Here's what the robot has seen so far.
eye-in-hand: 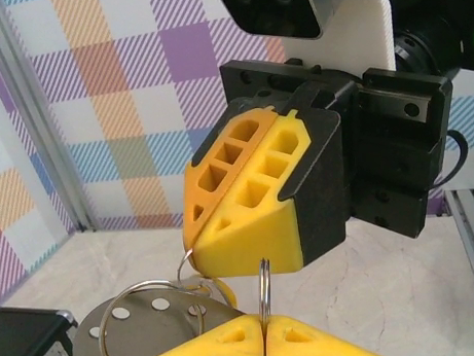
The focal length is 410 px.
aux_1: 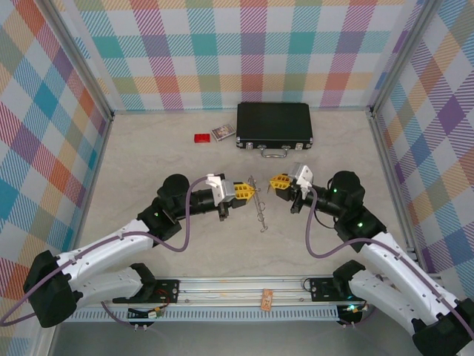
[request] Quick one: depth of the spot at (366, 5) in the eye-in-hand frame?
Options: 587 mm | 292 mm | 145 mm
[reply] 145 mm
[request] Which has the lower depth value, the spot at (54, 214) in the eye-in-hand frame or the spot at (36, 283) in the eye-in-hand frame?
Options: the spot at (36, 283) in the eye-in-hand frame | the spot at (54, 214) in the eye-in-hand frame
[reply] the spot at (36, 283) in the eye-in-hand frame
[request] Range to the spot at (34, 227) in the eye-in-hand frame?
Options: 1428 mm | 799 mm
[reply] 799 mm
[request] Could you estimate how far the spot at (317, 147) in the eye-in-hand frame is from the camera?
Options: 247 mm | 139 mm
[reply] 139 mm
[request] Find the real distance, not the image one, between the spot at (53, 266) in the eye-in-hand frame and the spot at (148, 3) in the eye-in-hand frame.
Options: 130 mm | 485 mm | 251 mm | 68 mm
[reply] 485 mm
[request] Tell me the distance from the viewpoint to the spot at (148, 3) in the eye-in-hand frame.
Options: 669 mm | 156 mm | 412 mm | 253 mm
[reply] 669 mm
